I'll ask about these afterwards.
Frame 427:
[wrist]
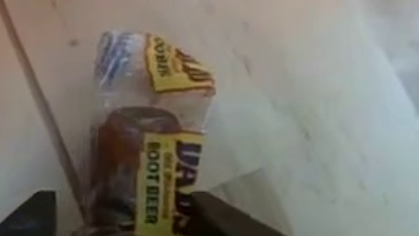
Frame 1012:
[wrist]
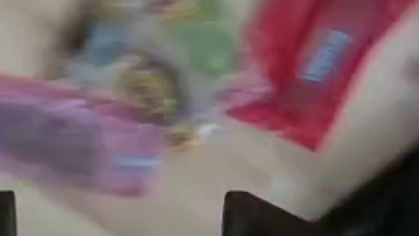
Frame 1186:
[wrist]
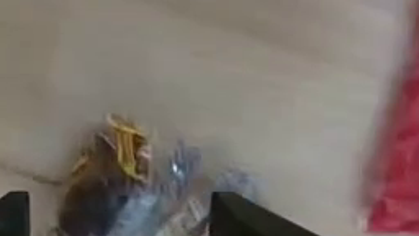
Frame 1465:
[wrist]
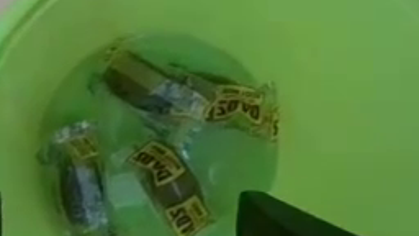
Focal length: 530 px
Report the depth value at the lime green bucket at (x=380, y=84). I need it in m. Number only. 0.18
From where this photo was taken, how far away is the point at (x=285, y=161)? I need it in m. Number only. 0.25
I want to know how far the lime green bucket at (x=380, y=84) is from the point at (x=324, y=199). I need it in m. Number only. 0.06
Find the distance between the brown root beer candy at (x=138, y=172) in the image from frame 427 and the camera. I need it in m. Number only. 0.10
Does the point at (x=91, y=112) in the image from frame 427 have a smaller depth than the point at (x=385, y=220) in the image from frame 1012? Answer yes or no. Yes.
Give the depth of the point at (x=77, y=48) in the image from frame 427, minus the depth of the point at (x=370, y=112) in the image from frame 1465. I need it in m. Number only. -0.06
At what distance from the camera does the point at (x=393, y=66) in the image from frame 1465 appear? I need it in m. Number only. 0.17
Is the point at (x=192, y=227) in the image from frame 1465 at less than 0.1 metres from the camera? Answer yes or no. No.
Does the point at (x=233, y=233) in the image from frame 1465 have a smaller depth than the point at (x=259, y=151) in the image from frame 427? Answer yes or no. No.
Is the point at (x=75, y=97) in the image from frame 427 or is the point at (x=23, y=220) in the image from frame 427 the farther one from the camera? point at (x=75, y=97) in the image from frame 427
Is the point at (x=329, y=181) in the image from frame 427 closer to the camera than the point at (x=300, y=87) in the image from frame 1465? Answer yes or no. Yes.
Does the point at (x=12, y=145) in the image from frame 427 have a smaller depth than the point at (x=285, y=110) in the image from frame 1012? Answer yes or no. Yes.
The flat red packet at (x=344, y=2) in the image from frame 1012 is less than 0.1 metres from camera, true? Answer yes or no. No.
